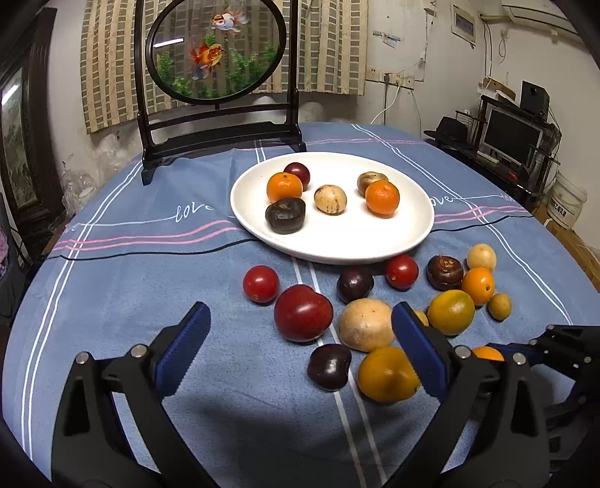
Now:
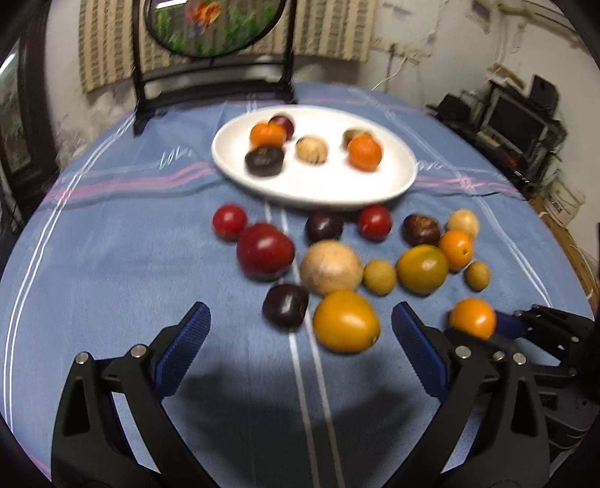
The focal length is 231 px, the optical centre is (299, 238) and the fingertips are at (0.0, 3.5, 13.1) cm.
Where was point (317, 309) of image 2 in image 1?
[360, 366]
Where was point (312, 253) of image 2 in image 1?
[350, 312]
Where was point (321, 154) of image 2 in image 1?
[341, 203]
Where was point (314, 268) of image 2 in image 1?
[354, 327]
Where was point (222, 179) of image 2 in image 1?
[245, 236]
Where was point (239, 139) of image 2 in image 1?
[255, 191]
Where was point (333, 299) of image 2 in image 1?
[376, 356]
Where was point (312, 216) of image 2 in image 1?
[343, 273]
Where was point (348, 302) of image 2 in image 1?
[391, 357]
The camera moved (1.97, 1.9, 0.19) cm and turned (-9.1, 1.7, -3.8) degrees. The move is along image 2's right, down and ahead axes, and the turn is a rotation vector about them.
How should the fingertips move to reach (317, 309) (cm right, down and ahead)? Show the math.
Same point in image 1: (360, 366)
Lens distortion: too large to triangulate
Depth by eye ≈ 13.1 cm
Right of the camera ≈ 1.0 cm
Down from the camera ≈ 4.2 cm
Offset = (right, down, depth) - fingertips = (1.0, 4.2, 13.1) - (0.0, 3.5, 13.1) = (1.0, 0.7, 0.0) cm
Between the fingers? yes
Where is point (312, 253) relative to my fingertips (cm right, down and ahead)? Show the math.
Same point in image 1: (350, 312)
Lens distortion: too large to triangulate
Depth by eye ≈ 15.9 cm
Right of the camera = (x - centre x) · depth / focal length = (312 - 299) · 15.9 / 231 = 0.9 cm
Down from the camera = (y - centre y) · depth / focal length = (253 - 238) · 15.9 / 231 = 1.0 cm
Offset = (right, down, depth) - fingertips = (0.9, 1.0, 15.9) - (0.0, 3.5, 13.1) = (0.9, -2.5, 2.8) cm
Between the fingers? no
